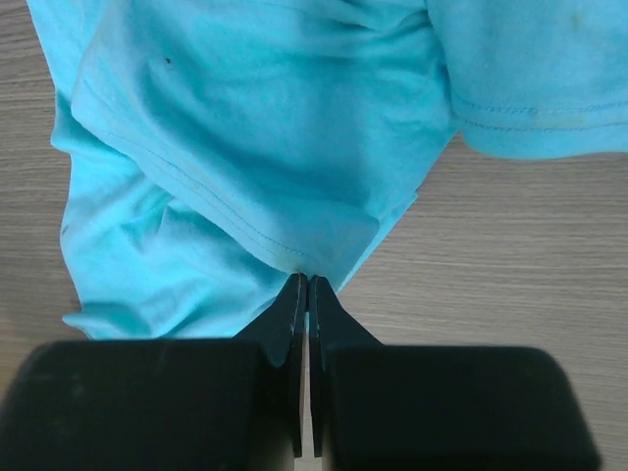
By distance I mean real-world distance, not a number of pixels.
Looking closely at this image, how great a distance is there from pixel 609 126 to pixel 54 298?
0.340 metres

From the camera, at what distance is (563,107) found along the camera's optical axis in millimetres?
133

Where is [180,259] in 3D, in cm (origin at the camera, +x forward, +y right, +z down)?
(21.5, -7.6, 1.4)

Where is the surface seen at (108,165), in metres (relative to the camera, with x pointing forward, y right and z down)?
(0.209, -0.113, -0.038)

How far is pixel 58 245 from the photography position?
0.839 ft

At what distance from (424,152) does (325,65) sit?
56 mm

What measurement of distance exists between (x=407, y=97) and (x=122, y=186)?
6.21 inches

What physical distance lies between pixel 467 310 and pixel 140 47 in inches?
8.12

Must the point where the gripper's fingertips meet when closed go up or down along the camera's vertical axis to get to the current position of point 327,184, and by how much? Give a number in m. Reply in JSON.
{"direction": "up", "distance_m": 0.040}

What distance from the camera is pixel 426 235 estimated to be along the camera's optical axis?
7.83 inches

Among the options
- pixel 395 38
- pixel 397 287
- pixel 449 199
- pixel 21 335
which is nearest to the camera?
pixel 395 38

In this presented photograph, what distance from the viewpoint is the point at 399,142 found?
0.537 ft

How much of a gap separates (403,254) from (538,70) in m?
0.105

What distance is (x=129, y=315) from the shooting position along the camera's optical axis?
26.1 centimetres

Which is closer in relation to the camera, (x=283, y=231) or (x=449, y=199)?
(x=283, y=231)

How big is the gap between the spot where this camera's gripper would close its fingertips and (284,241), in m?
0.021

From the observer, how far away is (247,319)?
8.58 inches

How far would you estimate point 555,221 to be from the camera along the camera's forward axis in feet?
0.598

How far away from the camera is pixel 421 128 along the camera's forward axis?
6.37 inches

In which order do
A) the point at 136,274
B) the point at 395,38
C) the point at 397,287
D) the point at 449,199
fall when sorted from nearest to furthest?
the point at 395,38, the point at 449,199, the point at 397,287, the point at 136,274

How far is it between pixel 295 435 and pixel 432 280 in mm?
154

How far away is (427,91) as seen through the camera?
0.511 feet

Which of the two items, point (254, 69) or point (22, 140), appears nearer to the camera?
point (254, 69)

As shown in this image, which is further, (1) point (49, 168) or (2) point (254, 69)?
(1) point (49, 168)

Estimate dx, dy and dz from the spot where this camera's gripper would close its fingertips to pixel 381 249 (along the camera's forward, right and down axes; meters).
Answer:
(0.058, 0.038, -0.010)

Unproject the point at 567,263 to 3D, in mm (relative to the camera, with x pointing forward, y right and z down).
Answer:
(190, 126, 14)

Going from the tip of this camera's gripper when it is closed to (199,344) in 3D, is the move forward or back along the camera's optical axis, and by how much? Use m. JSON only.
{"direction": "back", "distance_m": 0.115}
